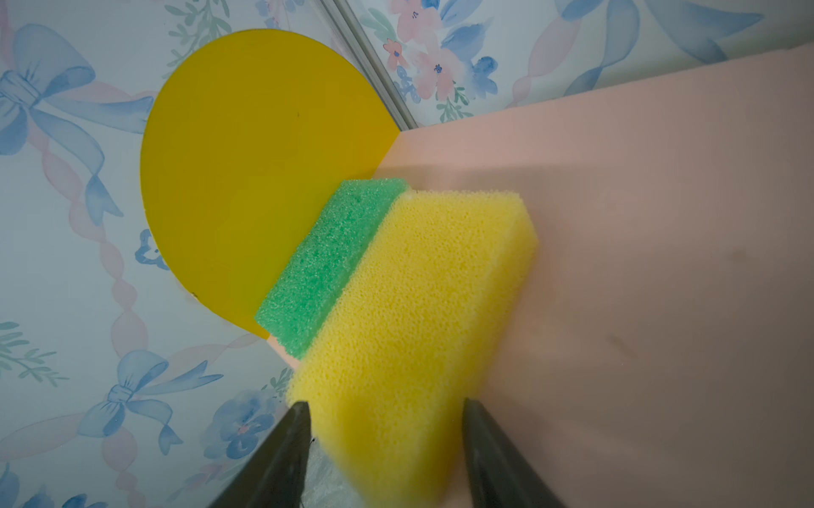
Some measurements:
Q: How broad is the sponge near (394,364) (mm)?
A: 71 millimeters
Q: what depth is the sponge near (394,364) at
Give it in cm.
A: Roughly 10 centimeters.
